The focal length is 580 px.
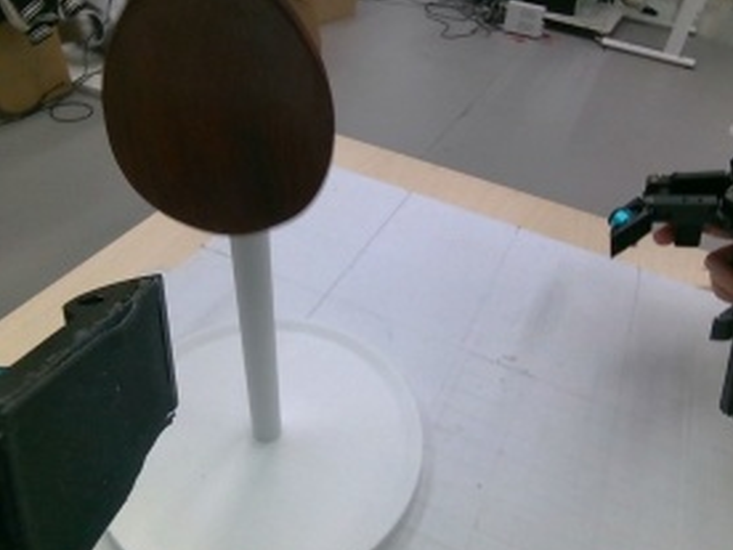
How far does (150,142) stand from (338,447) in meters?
0.263

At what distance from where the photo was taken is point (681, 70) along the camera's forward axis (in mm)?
2937

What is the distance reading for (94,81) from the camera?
2148 mm

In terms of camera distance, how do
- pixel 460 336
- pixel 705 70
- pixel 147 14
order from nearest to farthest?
1. pixel 147 14
2. pixel 460 336
3. pixel 705 70

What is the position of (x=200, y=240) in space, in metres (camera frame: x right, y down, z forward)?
(-0.155, -0.032, 0.546)

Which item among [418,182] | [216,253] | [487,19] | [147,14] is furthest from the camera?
[487,19]

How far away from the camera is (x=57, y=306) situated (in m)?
0.484

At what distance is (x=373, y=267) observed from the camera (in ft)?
1.763

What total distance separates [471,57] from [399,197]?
2414mm

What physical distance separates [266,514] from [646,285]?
0.416 meters

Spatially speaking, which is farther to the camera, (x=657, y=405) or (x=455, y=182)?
(x=455, y=182)

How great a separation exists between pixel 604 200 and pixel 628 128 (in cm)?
64.9

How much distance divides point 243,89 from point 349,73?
246.8cm

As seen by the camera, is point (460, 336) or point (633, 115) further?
point (633, 115)

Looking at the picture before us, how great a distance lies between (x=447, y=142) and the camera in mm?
2076

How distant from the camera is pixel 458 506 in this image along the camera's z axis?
0.365 meters

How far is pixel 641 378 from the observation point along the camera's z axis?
1.509ft

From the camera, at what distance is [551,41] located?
10.161 ft

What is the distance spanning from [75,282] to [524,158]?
1782 mm

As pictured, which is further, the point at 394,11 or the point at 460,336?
the point at 394,11

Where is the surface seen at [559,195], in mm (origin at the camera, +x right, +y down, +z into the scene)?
(633, -262, 1864)

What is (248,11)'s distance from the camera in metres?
0.152

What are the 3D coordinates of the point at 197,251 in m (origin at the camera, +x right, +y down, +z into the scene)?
(-0.153, -0.022, 0.532)
